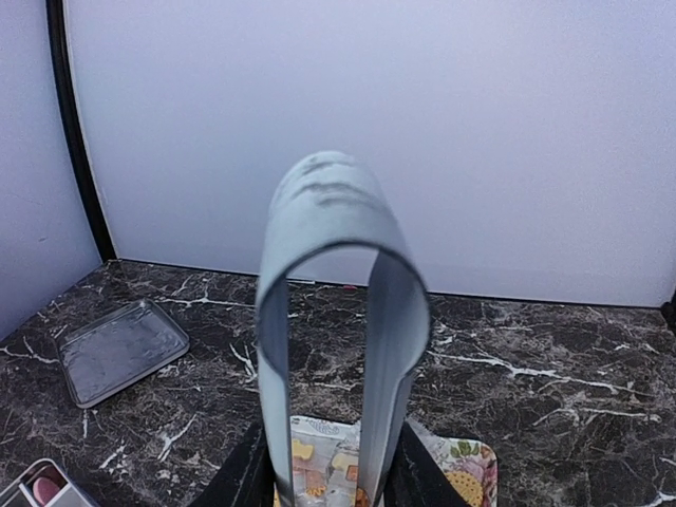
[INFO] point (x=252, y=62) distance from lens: 485 mm
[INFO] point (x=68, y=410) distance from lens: 349 mm
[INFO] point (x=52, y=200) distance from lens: 625 mm
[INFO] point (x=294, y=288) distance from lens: 579 mm
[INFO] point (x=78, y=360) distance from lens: 432 mm
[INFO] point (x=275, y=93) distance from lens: 499 mm
